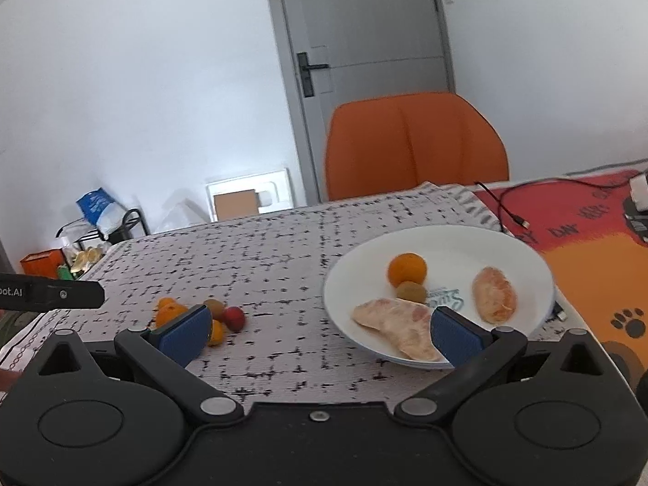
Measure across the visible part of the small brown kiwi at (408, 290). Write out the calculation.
Real span ≈ 3.0 cm
Endpoints: (395, 288), (427, 295)
Span in pixels = √((427 - 395)² + (295 - 288)²) = 33 px
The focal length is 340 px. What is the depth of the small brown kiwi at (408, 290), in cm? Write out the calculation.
Distance = focal length · real span / span in pixels = 340 · 3.0 / 33 = 30.9 cm
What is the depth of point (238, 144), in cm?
177.3
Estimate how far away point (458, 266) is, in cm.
33.7
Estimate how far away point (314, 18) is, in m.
1.51
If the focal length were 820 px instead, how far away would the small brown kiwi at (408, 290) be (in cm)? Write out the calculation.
Distance = focal length · real span / span in pixels = 820 · 3.0 / 33 = 74.5 cm
